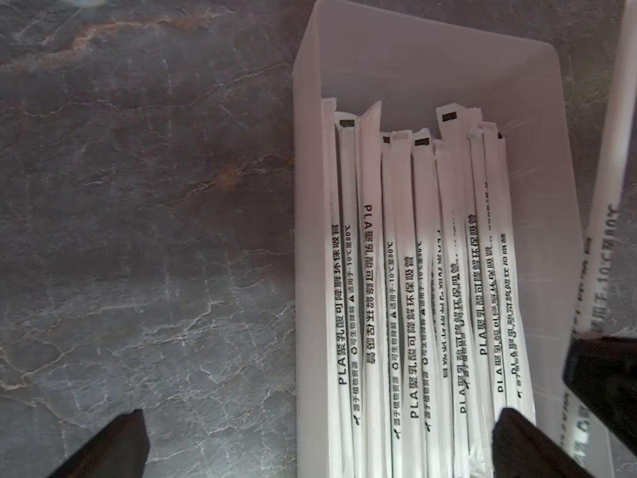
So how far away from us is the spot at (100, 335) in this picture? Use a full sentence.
The camera sees the spot at (100, 335) at a depth of 7.7 inches.
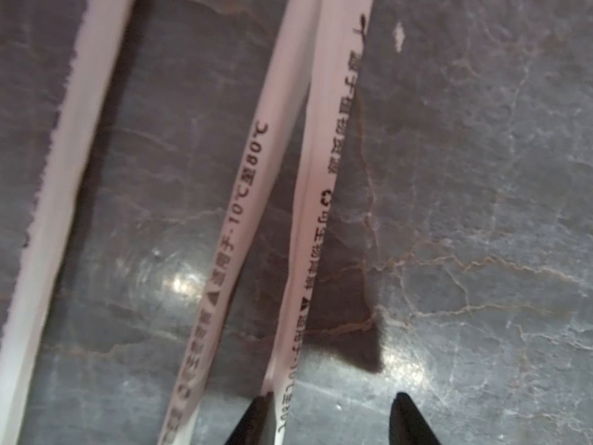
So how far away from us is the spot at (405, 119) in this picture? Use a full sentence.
The camera sees the spot at (405, 119) at a depth of 3.2 inches.
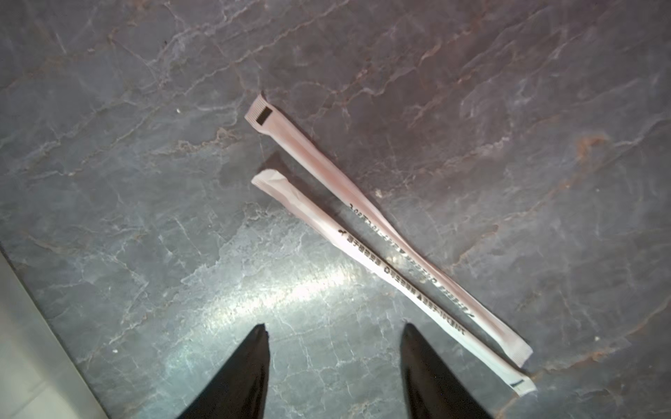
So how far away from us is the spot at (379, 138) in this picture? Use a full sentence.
The camera sees the spot at (379, 138) at a depth of 5.4 inches.
